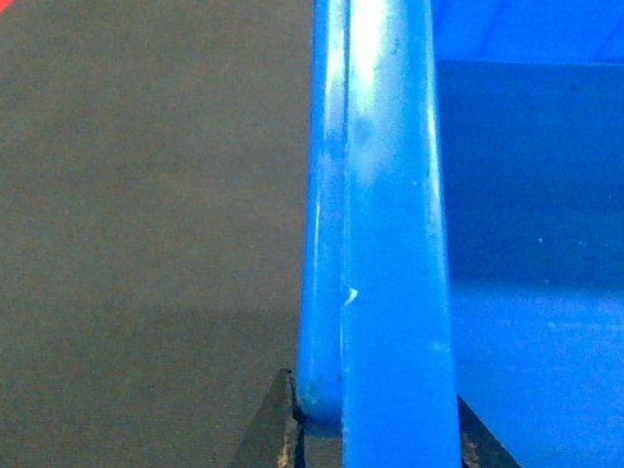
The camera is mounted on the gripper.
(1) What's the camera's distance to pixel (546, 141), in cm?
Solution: 26.5 cm
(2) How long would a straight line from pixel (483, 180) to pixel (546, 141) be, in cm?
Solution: 3.6 cm
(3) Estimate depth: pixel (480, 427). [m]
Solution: 0.078 m
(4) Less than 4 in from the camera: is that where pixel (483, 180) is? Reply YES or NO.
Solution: NO
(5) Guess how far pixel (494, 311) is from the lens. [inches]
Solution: 9.4 in
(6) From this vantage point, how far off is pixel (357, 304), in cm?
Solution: 7.0 cm
